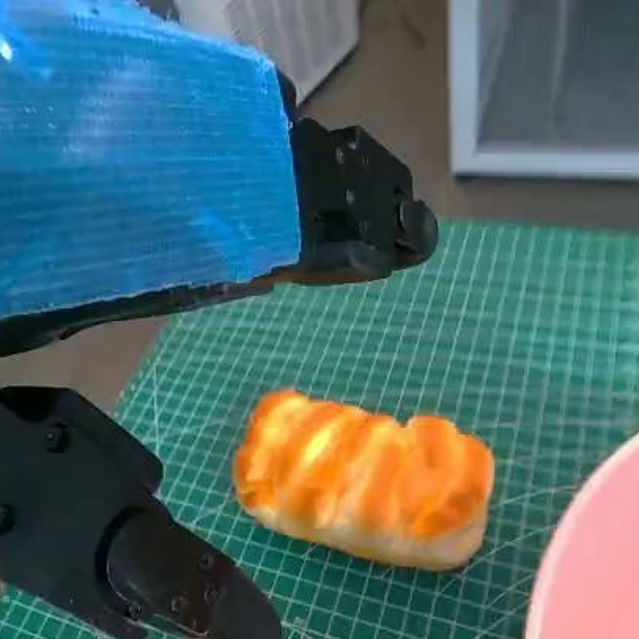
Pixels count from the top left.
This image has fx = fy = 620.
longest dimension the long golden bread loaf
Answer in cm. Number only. 10.8
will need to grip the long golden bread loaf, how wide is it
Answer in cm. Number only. 5.8
